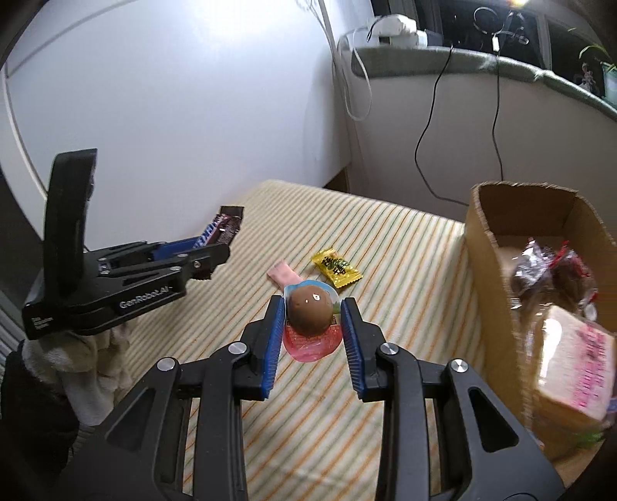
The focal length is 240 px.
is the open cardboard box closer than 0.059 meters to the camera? no
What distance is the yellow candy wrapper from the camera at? The distance between the lens and the yellow candy wrapper is 0.223 meters.
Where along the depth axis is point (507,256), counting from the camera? Point (507,256) is at a depth of 0.179 meters.
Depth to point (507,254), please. Seen from the camera, point (507,254) lies at a depth of 0.180 meters.
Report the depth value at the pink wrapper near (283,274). The distance between the camera and the pink wrapper near (283,274) comes out to 0.237 meters.
